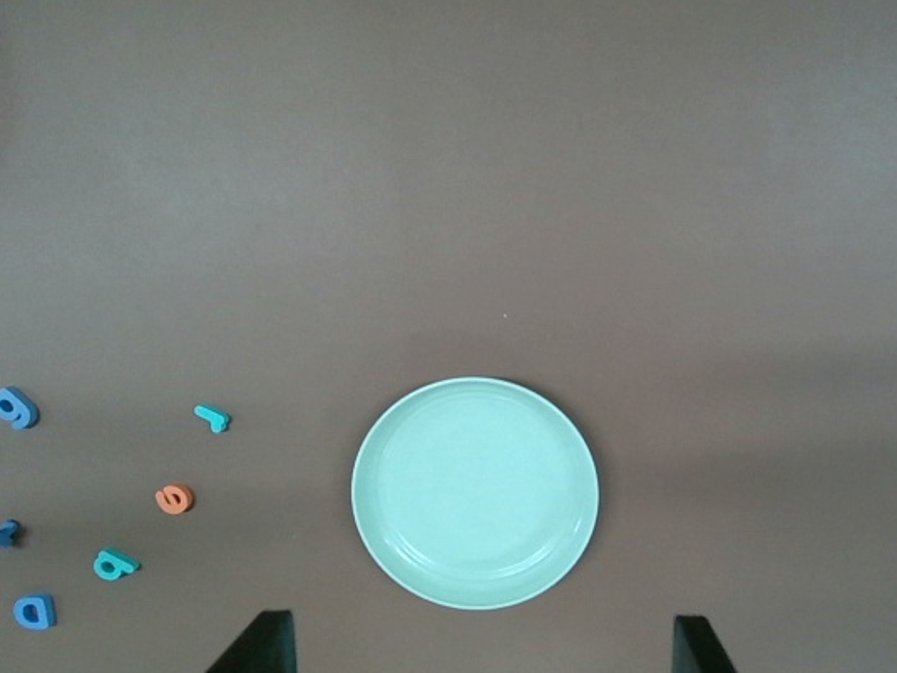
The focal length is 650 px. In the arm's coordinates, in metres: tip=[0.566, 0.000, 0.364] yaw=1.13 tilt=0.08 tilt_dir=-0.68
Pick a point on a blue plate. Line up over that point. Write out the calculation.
Blue plate: at (474, 484)
Going straight down, the gripper lands at: (523, 379)
Offset right in the image ≈ -0.042 m
Offset up in the image ≈ -0.088 m
Image right, in the arm's axes = (cos(yaw), sin(yaw)) = (cos(1.13), sin(1.13)) = (0.427, 0.904)
Image up, in the arm's axes = (-sin(yaw), cos(yaw)) = (-0.904, 0.427)
Move = offset right * image right + offset up * image up = -0.042 * (0.427, 0.904) + (-0.088) * (-0.904, 0.427) = (0.062, -0.076) m
New position = tip + move = (0.566, 0.000) + (0.062, -0.076) = (0.628, -0.076) m
Distance to move = sqrt(0.062^2 + (-0.076)^2) = 0.098 m
Lined up already (within 0.02 m)? 0.098 >= 0.02, so no
